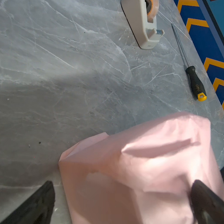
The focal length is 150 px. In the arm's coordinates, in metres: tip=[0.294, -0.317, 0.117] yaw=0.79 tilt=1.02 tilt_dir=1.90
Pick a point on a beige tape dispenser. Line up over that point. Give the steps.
Beige tape dispenser: at (142, 17)
Going straight down, the gripper lands at: (70, 182)
Gap right in the picture ~ 0.096 m
Gap up in the picture ~ 0.289 m
Picture right, in the arm's axes = (cos(yaw), sin(yaw)) = (cos(0.79), sin(0.79)) = (0.704, 0.710)
Picture up, in the arm's axes = (-sin(yaw), cos(yaw)) = (-0.710, 0.704)
Move = gap right * picture right + gap up * picture up = 0.096 * (0.704, 0.710) + 0.289 * (-0.710, 0.704) = (-0.138, 0.272) m
Target = tip + move = (0.294, -0.317) + (-0.138, 0.272) = (0.156, -0.045) m
Length of the move = sqrt((-0.138)**2 + 0.272**2) = 0.305 m
Lined up before moving (within 0.02 m)? 0.305 >= 0.02, so no
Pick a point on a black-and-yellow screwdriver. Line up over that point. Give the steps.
Black-and-yellow screwdriver: at (194, 80)
Going straight down, the gripper lands at: (70, 182)
Gap right in the picture ~ 0.304 m
Gap up in the picture ~ 0.231 m
Picture right, in the arm's axes = (cos(yaw), sin(yaw)) = (cos(0.79), sin(0.79)) = (0.704, 0.710)
Picture up, in the arm's axes = (-sin(yaw), cos(yaw)) = (-0.710, 0.704)
Move = gap right * picture right + gap up * picture up = 0.304 * (0.704, 0.710) + 0.231 * (-0.710, 0.704) = (0.050, 0.378) m
Target = tip + move = (0.294, -0.317) + (0.050, 0.378) = (0.344, 0.061) m
Length of the move = sqrt(0.050**2 + 0.378**2) = 0.381 m
Lined up before moving (within 0.02 m)? 0.381 >= 0.02, so no
